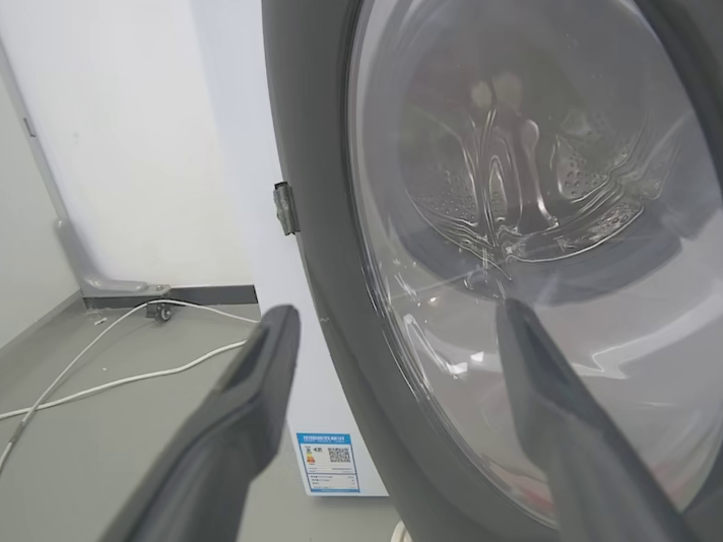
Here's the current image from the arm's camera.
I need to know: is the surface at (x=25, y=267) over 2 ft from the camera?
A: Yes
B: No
A
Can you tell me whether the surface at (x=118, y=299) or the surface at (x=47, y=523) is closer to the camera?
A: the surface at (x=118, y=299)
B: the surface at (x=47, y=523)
B
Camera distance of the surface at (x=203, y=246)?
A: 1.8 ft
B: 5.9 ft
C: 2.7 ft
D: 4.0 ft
D
